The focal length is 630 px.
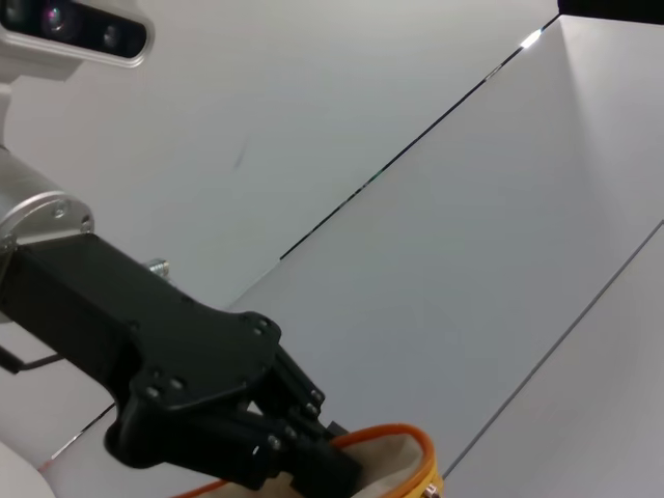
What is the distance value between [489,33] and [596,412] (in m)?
0.682

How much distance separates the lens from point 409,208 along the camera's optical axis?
36.91 inches

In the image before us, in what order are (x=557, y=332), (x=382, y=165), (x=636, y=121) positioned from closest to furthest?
(x=557, y=332)
(x=636, y=121)
(x=382, y=165)

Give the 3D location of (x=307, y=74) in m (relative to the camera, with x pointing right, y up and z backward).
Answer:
(-0.044, 0.246, -0.876)

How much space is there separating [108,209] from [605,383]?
0.597m

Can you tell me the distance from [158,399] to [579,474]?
1.742 ft

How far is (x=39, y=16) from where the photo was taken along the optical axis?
217 millimetres

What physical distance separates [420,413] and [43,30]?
0.576 metres

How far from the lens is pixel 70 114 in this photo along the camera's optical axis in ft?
2.322

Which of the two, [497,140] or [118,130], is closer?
[118,130]

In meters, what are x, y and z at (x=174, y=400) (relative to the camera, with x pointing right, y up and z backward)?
(-0.046, -0.042, -0.176)

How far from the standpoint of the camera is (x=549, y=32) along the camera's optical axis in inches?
44.17

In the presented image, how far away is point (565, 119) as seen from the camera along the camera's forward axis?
0.949 metres

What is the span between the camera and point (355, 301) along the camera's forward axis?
0.851m

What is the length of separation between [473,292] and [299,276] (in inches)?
10.53

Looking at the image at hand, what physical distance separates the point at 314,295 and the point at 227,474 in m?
0.702

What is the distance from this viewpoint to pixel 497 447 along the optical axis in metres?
0.641

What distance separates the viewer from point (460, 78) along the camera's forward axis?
3.470ft

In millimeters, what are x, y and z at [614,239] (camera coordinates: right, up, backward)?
(335, 14, -770)

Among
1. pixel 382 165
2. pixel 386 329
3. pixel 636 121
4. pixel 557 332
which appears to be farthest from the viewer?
pixel 382 165

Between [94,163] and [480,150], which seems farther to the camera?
[480,150]

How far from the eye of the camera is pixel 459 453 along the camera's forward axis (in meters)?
0.652

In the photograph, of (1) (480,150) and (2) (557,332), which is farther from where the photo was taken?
(1) (480,150)
